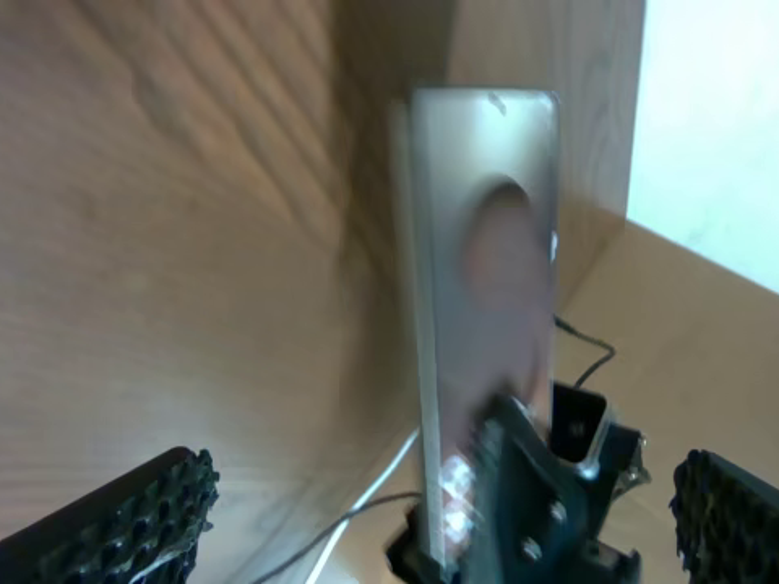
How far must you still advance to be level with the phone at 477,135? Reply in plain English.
The forward distance from the fingertips along the gripper's pointing direction to the phone at 477,135 is 11.5 cm.
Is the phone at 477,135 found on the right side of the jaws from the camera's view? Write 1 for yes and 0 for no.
1
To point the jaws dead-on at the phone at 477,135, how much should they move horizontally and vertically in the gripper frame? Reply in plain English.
In the gripper's own frame, pointing the fingers straight at the phone at 477,135 calls for a shift of 1.1 cm right and 4.1 cm up.
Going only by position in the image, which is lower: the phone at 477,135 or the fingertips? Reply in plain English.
The fingertips are lower in the image.
